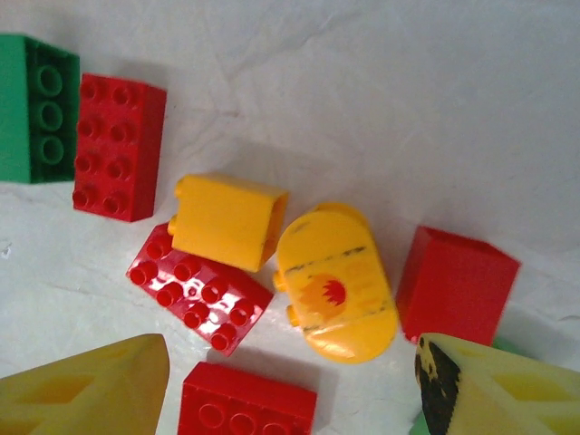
**Question:** With x increasing toward the image's left edge, which of the red lego at x=121, y=111 or the round yellow lego at x=331, y=274 has the smaller x?
**Answer:** The round yellow lego

**Question:** Seen from the camera, is the motion left or right when the hand shifts sideways from where the round yellow lego at x=331, y=274 is to where the yellow brick at x=228, y=219 is?
**Answer:** Left

**Question:** Is the green lego at x=39, y=72 the wrong answer to 'which is more to the right in this image, the green lego at x=39, y=72 or the yellow brick at x=228, y=219?'
**Answer:** Yes

